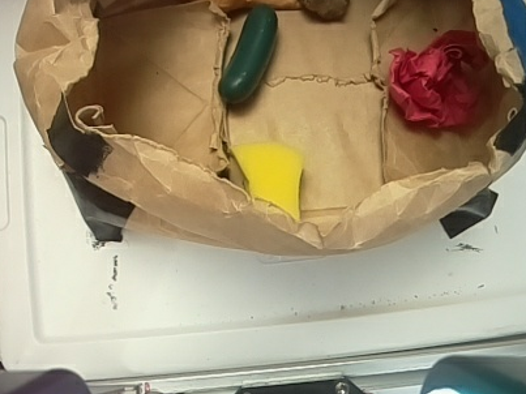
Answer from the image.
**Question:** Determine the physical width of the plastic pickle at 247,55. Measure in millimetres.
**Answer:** 24 mm

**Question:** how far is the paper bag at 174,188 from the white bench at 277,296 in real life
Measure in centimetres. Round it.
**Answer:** 14 cm

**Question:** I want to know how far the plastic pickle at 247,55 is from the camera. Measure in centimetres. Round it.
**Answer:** 27 cm

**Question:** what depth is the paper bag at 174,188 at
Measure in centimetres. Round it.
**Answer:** 17 cm

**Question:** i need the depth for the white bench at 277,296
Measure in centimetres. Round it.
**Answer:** 28 cm

